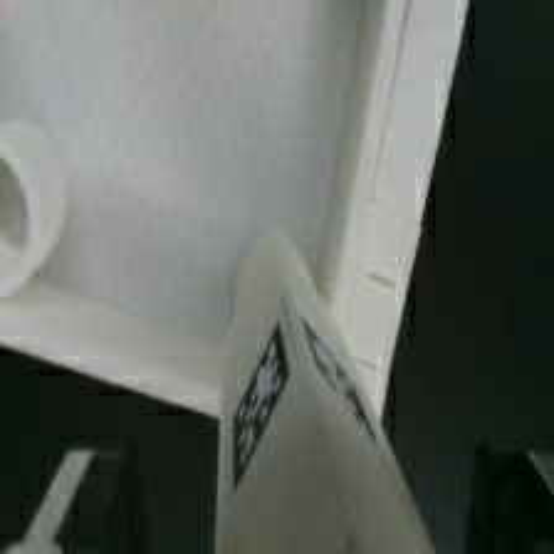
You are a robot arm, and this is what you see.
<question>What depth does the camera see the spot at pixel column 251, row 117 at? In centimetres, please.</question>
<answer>16.0</answer>
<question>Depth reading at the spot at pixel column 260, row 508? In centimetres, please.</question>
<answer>7.4</answer>
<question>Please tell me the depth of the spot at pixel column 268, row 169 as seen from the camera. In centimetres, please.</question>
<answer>16.4</answer>
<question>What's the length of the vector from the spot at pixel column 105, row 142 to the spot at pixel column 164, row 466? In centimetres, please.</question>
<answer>8.6</answer>
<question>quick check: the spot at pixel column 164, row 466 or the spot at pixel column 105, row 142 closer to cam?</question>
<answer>spot at pixel column 105, row 142</answer>
